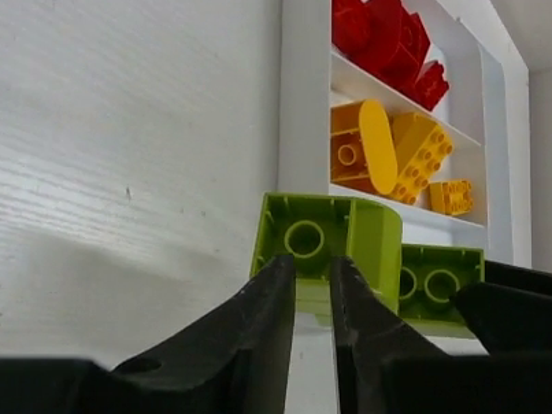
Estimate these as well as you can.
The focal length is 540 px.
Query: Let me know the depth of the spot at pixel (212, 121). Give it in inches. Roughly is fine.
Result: It's roughly 11 inches from the lens.
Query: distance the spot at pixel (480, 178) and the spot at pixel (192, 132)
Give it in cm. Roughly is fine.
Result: About 32 centimeters apart.
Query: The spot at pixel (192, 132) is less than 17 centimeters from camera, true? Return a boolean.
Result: false
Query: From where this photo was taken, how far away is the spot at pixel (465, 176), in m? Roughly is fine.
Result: Looks like 0.50 meters.
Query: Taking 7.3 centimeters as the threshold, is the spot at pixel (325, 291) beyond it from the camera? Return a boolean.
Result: true
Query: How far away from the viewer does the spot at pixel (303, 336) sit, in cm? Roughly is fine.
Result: I'd say 32 centimeters.
